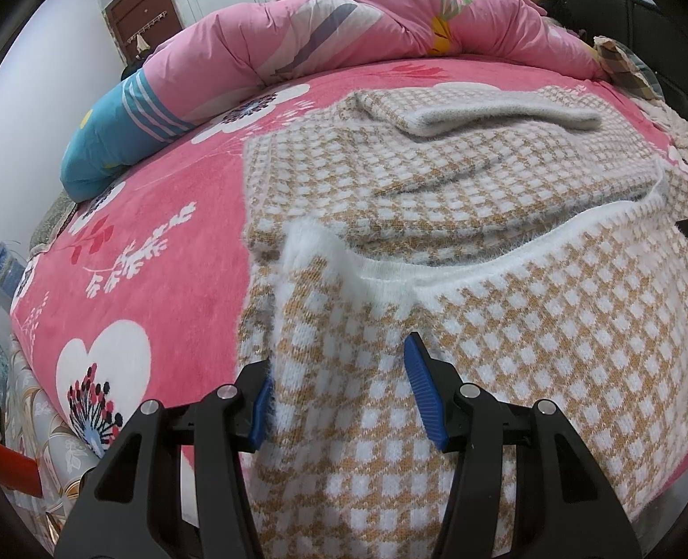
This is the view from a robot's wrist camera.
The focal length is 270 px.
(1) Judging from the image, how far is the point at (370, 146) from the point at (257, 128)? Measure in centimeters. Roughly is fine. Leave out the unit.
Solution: 26
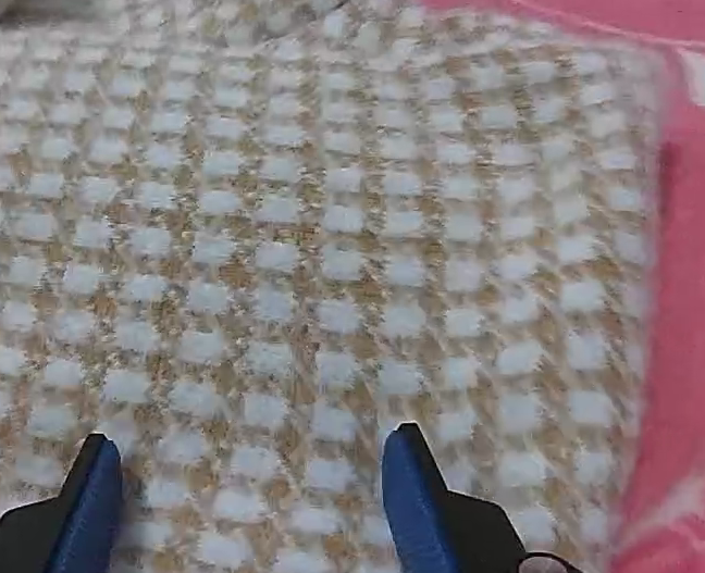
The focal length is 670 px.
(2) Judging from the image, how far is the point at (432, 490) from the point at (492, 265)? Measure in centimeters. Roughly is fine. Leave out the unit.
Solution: 5
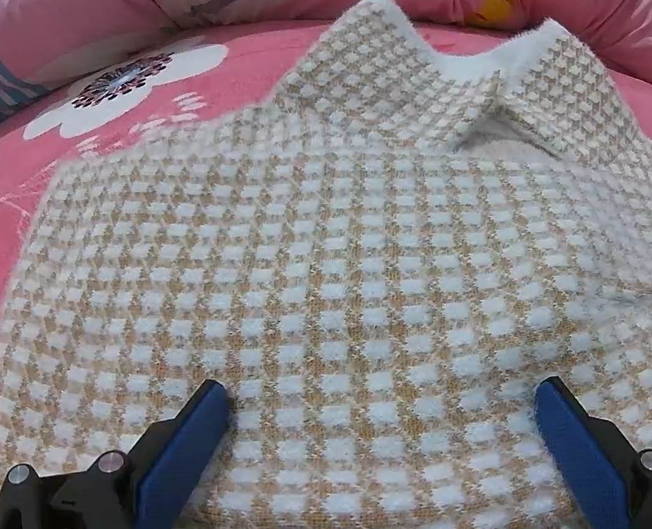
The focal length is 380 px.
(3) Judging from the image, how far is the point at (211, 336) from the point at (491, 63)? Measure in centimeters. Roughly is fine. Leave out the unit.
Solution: 27
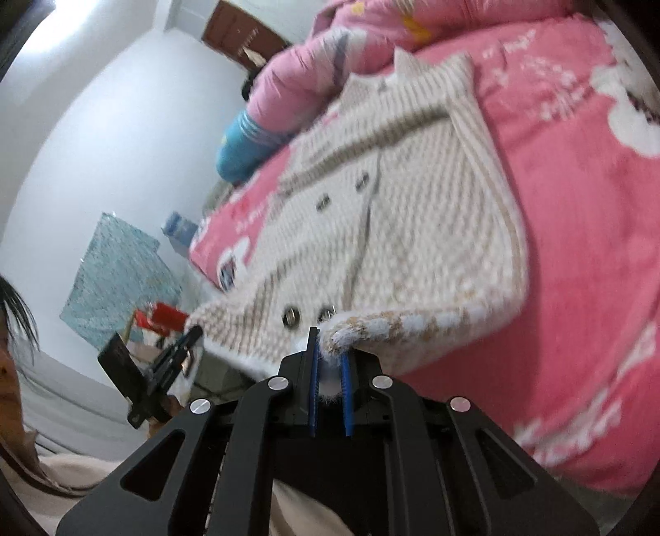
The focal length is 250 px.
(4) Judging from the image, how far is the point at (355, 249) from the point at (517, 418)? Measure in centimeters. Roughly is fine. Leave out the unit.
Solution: 22
